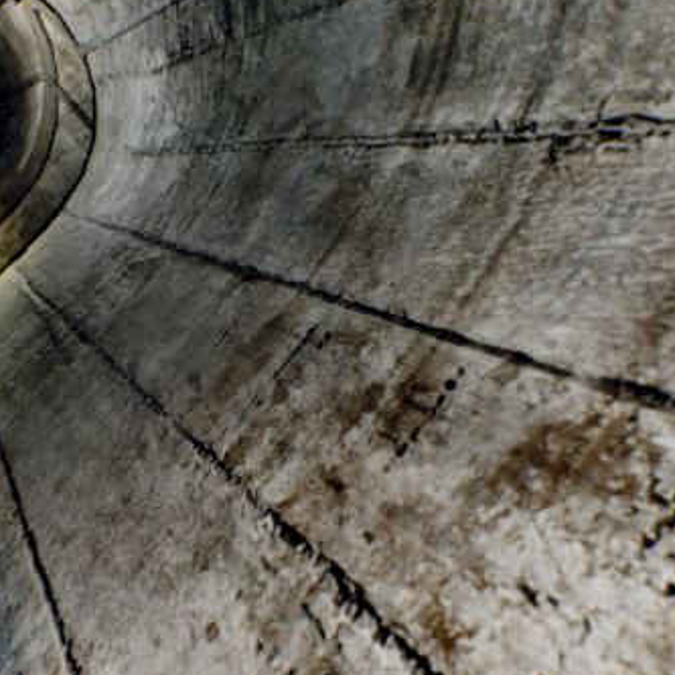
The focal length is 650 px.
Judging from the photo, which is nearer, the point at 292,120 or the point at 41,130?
the point at 292,120

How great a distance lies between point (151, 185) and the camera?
2138mm

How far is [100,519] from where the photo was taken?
105 cm

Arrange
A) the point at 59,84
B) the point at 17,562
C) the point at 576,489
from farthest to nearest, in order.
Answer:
1. the point at 59,84
2. the point at 17,562
3. the point at 576,489

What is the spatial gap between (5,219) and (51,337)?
3.10m

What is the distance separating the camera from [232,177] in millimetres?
1686

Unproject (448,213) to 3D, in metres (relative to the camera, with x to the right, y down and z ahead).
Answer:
(0.16, -0.19, 1.04)

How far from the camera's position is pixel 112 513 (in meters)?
1.04

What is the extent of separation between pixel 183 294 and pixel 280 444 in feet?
2.15

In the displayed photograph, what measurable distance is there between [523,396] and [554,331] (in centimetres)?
9

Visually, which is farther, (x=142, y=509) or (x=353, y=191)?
(x=353, y=191)

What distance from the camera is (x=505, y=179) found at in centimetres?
99

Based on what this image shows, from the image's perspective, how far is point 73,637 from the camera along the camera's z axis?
880 mm

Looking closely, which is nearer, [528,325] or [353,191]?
[528,325]

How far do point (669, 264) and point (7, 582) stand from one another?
1.10m

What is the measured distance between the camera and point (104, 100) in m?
2.96

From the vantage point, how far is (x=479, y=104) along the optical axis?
109 centimetres

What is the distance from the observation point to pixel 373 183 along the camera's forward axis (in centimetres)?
122

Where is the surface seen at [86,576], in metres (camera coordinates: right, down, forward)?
(-0.40, 0.37, 0.96)

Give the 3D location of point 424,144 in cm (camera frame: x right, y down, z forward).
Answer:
(14, -33, 115)

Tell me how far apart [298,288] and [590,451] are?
638 mm

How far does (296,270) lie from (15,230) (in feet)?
12.9

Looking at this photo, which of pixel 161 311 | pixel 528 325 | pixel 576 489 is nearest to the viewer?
pixel 576 489
